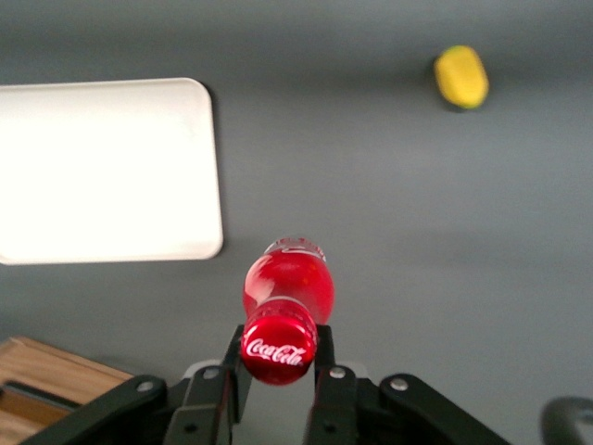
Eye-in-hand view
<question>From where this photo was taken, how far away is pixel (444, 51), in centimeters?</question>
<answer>49.6 cm</answer>
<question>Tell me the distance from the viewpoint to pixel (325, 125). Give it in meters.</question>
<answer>0.519 m</answer>
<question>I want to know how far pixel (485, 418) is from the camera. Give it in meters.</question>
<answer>0.614 m</answer>
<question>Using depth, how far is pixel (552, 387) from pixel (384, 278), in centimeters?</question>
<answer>35.3 cm</answer>
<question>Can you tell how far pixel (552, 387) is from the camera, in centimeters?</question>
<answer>60.0 cm</answer>
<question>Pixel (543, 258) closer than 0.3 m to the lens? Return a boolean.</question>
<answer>False</answer>
